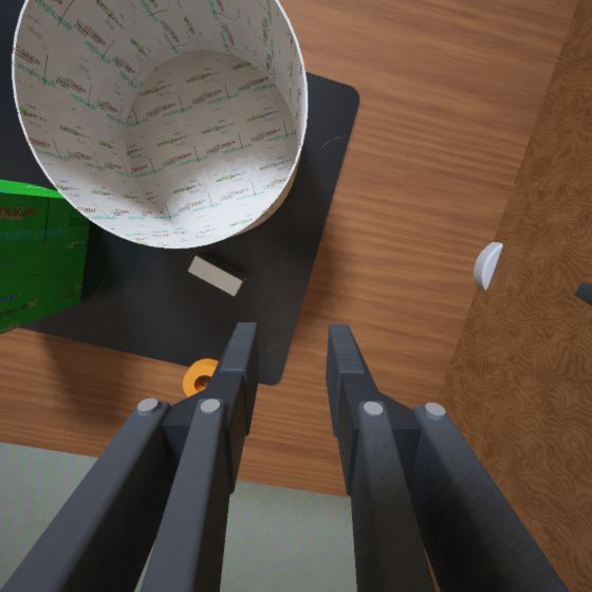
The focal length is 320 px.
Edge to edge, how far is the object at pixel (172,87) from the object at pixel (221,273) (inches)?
0.8 inches
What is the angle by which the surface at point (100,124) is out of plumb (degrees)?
1 deg
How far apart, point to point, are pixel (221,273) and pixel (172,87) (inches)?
9.0 inches
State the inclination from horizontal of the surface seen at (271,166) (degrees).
0 deg
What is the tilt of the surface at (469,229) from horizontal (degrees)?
0 deg
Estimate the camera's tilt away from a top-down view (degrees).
14 deg
